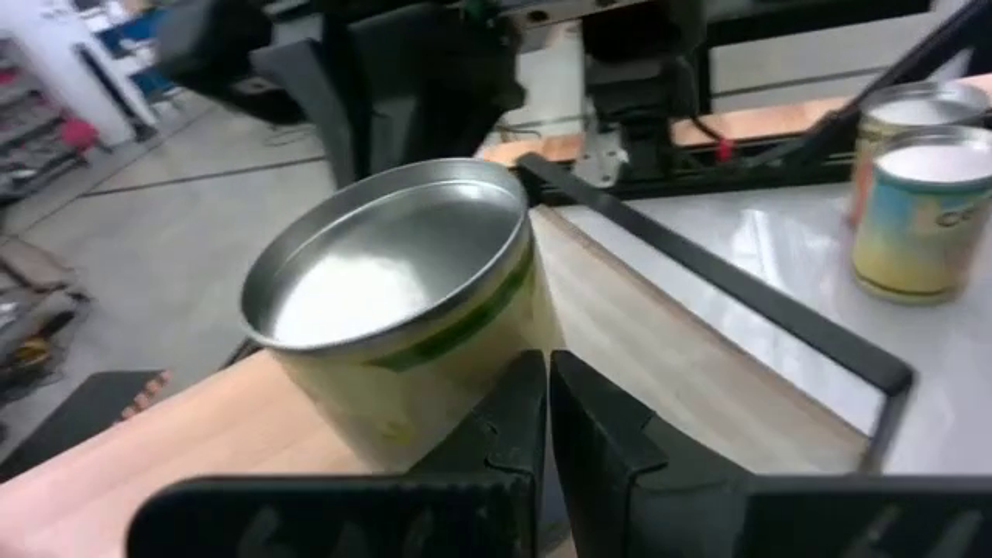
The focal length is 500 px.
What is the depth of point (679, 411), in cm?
16.6
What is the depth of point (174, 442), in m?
0.223
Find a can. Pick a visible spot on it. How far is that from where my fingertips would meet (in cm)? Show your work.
Where the fingertips would meet: pixel (547, 371), depth ≈ 11.0 cm
Can: pixel (921, 227), depth ≈ 30.3 cm
Forward = object depth - fingertip depth = 30.3 - 11.0 = 19.3 cm
Right of the fingertips ≈ 24.7 cm
Down from the fingertips ≈ -5.4 cm
Distance = √(forward² + right² + down²) = √(19.3² + 24.7² + (-5.4)²) = 31.8 cm
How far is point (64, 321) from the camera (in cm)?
264.1
